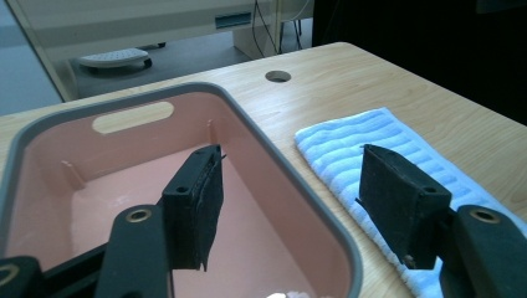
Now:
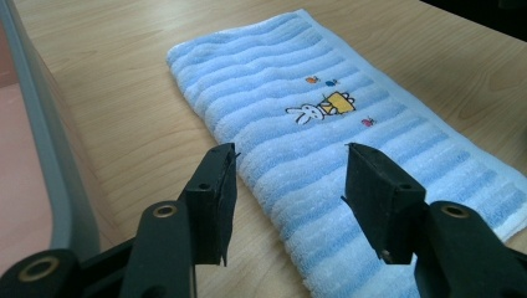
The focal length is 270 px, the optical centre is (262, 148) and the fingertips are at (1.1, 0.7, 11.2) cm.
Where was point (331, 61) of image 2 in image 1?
[410, 149]
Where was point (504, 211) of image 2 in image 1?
out of view
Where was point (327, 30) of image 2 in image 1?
[403, 124]
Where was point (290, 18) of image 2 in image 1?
[377, 114]
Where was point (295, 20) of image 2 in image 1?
[380, 116]
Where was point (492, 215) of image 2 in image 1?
out of view
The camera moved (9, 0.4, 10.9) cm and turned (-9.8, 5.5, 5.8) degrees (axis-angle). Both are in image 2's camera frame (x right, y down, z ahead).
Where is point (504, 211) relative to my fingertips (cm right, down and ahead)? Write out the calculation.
In image 1: out of view, so can't triangulate
Depth by eye ~ 15.6 cm
Right of the camera = (x - centre x) * depth / focal length = (504 - 262) * 15.6 / 270 = 14.0 cm
Down from the camera = (y - centre y) * depth / focal length = (211 - 148) * 15.6 / 270 = 3.6 cm
Offset = (right, down, depth) - fingertips = (14.0, 3.6, 15.6) - (1.1, 0.7, 11.2) = (12.9, 2.9, 4.4) cm
If I closed now, would that point be between the fingertips? no
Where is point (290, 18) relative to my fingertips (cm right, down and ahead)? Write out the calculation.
In image 1: (377, 114)
Lens distortion: small
With the camera's turn undone = (377, 114) rotated by (9.8, -5.5, -5.8) degrees = (345, 57)
Shift in x = 345 - 290 = 55 px
Pixels from centre = 345 - 262 = 83 px
Depth = (focal length * move right - pixels from centre * move ahead) / shift = (270 * 9 - 83 * 10.9) / 55 = (2430 - 904.7) / 55 = 1525.3 / 55 = 27.7 cm
Right of the camera = (x - centre x) * depth / focal length = (290 - 262) * 27.7 / 270 = 2.9 cm
Down from the camera = (y - centre y) * depth / focal length = (18 - 148) * 27.7 / 270 = -13.3 cm
Offset = (right, down, depth) - fingertips = (2.9, -13.3, 27.7) - (1.1, 0.7, 11.2) = (1.8, -14.0, 16.5) cm
If I closed now, would that point be between the fingertips? no
